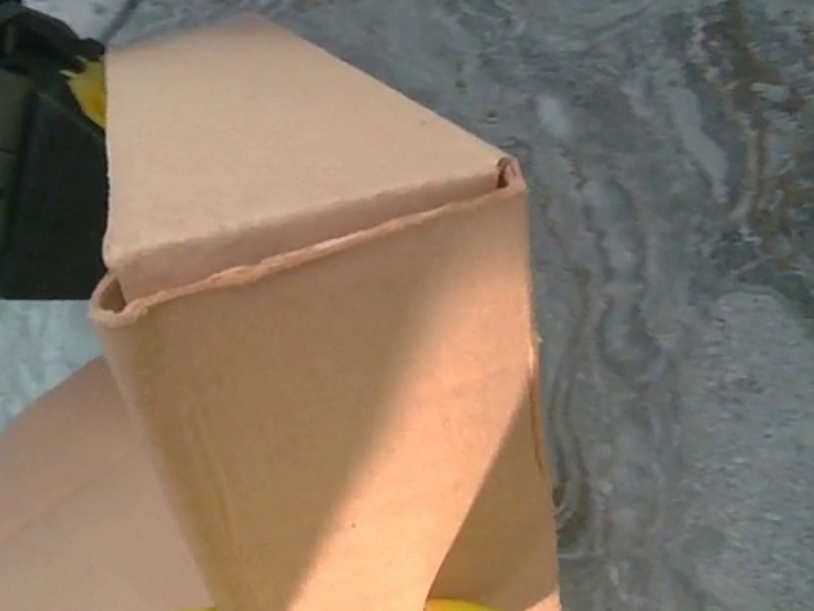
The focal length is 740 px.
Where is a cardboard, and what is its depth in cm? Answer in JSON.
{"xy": [314, 296], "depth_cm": 6.7}
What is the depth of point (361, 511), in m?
0.081
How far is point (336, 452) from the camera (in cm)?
7.6
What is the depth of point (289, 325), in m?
0.067
